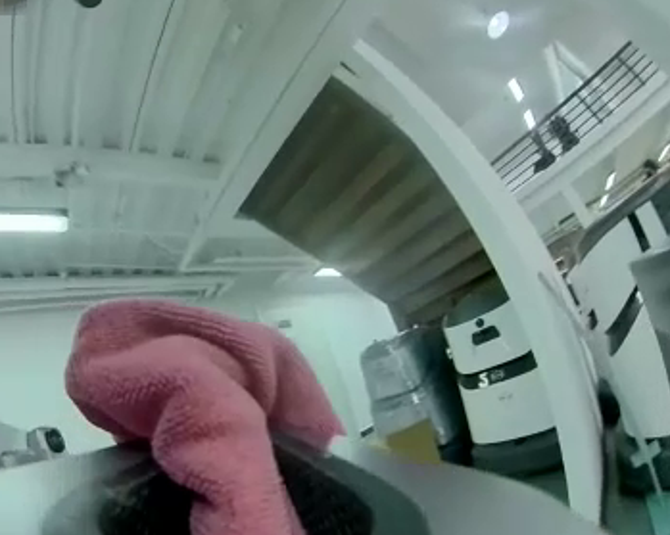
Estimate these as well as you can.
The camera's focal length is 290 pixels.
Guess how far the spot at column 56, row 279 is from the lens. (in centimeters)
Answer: about 185.5 centimeters
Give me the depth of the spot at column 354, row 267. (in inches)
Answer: about 116.0 inches
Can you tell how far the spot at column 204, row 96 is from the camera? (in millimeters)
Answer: about 1534 millimeters
